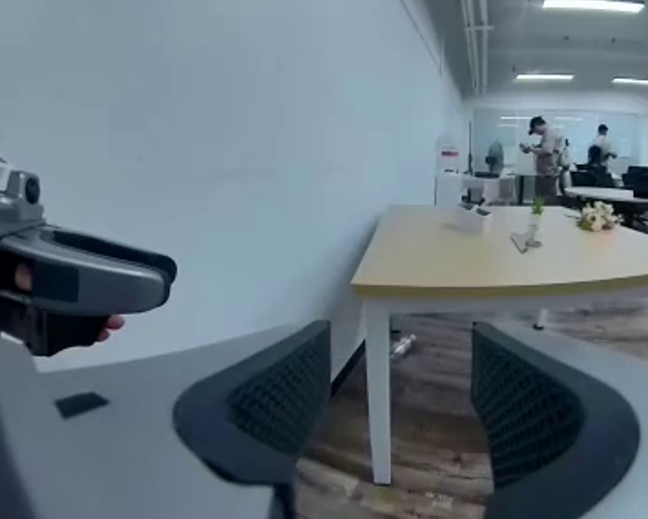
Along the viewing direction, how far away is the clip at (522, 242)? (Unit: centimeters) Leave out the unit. 67.0
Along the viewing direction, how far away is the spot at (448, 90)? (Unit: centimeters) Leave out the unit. 325.8
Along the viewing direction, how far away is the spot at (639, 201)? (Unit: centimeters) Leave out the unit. 134.6
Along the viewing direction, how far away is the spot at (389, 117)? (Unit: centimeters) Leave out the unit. 145.2
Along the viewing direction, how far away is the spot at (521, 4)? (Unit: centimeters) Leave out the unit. 228.1
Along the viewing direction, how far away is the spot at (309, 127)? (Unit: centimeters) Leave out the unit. 85.5
